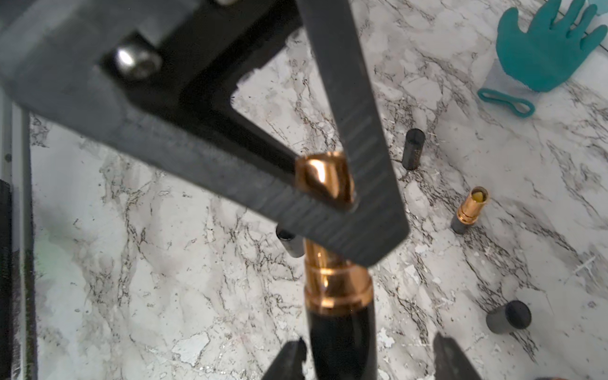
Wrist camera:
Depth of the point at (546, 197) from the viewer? 29.2 centimeters
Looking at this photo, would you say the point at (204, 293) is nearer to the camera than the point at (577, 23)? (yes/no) yes
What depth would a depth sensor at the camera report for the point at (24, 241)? 37.3 centimeters
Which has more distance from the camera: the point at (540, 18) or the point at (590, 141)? the point at (540, 18)
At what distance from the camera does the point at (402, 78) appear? 39.0 centimeters
